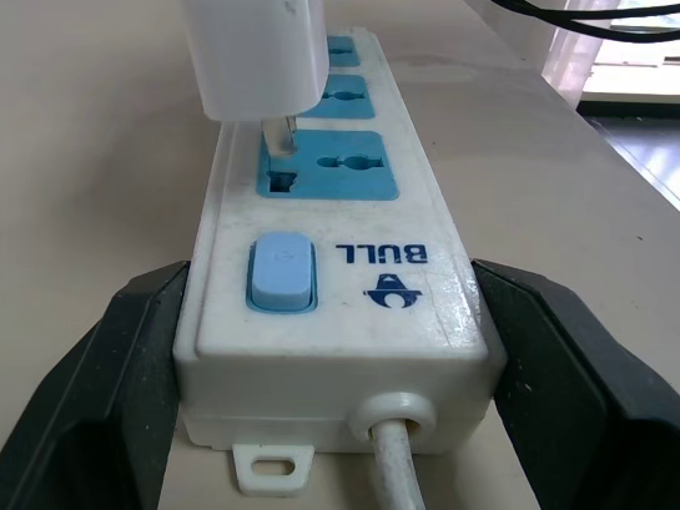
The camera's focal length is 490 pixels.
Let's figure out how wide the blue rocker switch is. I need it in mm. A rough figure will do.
12

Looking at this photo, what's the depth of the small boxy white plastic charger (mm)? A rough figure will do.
79

